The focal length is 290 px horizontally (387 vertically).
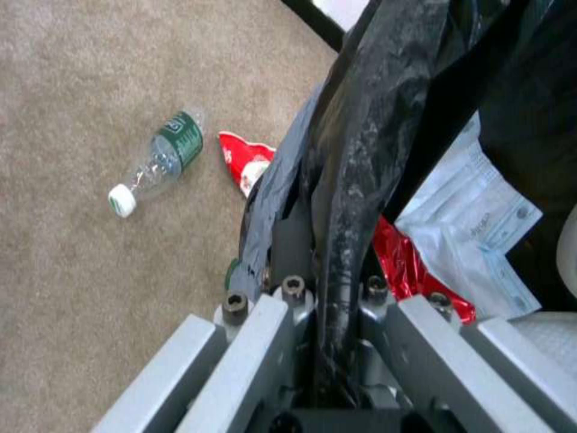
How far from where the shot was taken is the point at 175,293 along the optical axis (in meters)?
0.43

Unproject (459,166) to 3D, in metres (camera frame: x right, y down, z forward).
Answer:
(0.126, -0.026, 0.215)

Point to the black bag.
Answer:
[351, 180]

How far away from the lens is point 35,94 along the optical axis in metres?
0.40

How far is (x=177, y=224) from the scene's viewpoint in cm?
46.1

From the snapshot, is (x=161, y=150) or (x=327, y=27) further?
(x=327, y=27)

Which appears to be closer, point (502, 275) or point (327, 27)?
point (502, 275)

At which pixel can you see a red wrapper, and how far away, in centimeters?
[246,165], 52.3 centimeters

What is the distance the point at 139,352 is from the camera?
0.38m

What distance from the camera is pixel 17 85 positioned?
393mm

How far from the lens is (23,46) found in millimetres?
412

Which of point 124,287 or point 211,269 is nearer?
point 124,287

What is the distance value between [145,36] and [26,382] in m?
0.44

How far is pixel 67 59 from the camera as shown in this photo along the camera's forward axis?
17.34 inches

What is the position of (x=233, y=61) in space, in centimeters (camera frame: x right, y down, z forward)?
(-12.1, -25.4, 64.8)

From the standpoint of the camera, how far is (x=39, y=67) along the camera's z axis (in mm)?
416

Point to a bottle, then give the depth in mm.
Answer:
(159, 163), 429 mm

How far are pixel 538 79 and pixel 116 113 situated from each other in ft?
1.68

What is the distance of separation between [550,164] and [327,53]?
782 mm

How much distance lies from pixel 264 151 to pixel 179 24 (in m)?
0.26
